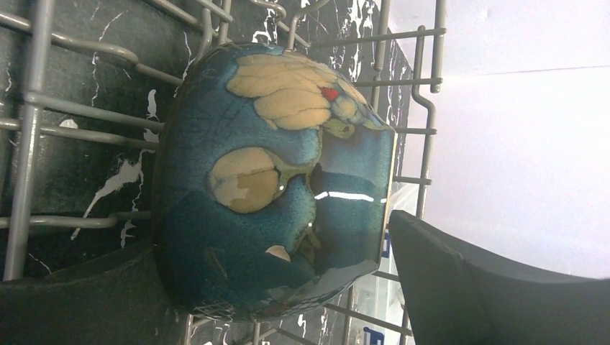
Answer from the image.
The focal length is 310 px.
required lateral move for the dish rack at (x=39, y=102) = left
